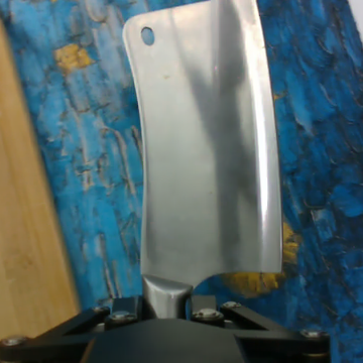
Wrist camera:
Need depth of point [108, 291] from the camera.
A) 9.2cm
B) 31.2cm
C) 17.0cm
B
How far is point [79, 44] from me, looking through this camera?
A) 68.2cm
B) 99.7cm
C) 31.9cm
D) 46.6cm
C
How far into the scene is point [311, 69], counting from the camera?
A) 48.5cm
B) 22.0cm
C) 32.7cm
C
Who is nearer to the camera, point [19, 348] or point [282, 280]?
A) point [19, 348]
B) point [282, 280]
A
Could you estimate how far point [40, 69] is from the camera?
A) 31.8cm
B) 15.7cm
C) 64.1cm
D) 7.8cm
A
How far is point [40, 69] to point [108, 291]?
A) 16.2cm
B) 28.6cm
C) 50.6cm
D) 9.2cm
A
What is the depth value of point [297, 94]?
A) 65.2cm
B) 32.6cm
B
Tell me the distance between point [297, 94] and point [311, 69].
2.1cm
